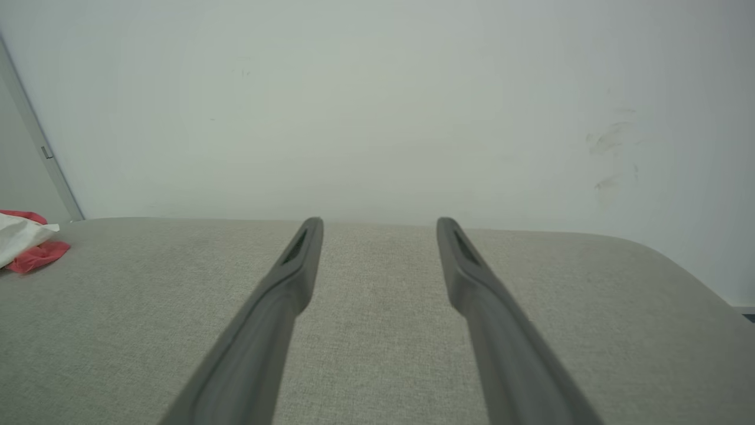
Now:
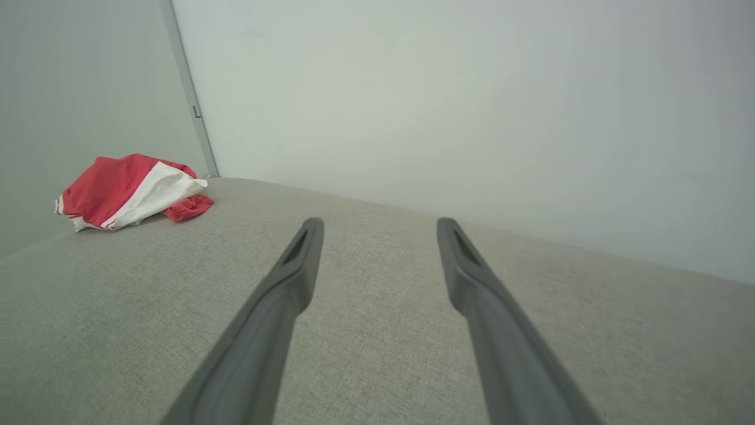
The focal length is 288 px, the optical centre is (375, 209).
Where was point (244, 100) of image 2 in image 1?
[102, 134]
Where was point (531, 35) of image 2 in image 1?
[365, 60]
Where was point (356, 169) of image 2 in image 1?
[238, 191]
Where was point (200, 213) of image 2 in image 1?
[54, 260]
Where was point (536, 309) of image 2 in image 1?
[374, 280]
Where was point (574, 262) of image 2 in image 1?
[413, 240]
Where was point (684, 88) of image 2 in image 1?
[482, 95]
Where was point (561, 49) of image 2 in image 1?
[390, 71]
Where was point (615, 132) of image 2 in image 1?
[443, 133]
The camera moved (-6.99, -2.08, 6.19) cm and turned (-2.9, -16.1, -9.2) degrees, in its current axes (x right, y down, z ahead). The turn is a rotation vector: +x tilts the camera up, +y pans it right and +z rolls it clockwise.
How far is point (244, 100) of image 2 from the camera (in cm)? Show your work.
In image 1: (102, 134)
Lens distortion: too large to triangulate
Depth ≈ 79.1 cm
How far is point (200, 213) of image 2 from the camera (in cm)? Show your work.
In image 1: (54, 260)
Lens distortion: too large to triangulate
Depth ≈ 45.2 cm
